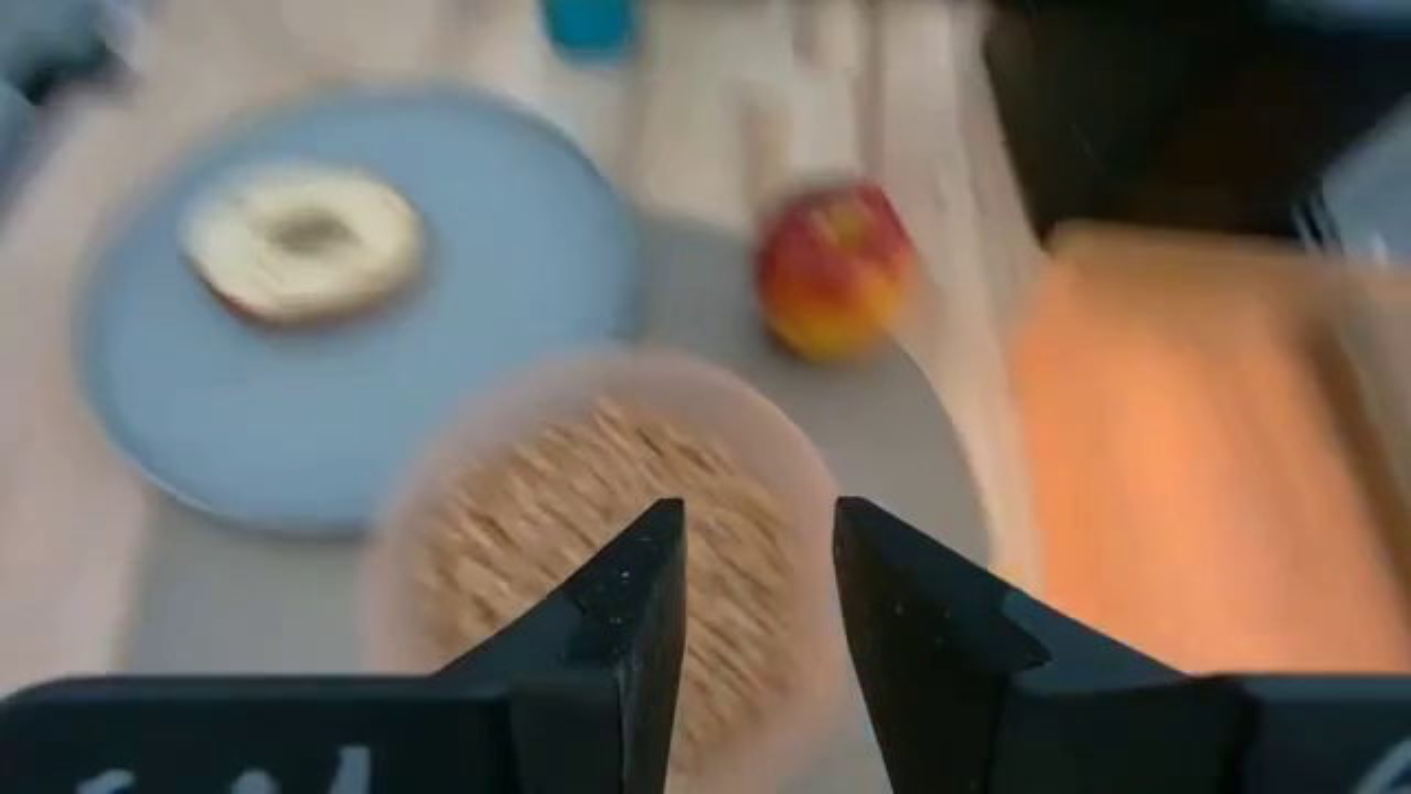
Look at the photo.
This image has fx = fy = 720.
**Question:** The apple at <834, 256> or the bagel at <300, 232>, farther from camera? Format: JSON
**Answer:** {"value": "bagel"}

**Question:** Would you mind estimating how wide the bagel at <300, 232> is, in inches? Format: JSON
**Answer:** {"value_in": 4.4}

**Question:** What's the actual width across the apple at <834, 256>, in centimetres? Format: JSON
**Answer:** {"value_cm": 7.0}

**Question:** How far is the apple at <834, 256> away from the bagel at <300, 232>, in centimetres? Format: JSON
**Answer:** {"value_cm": 26.9}

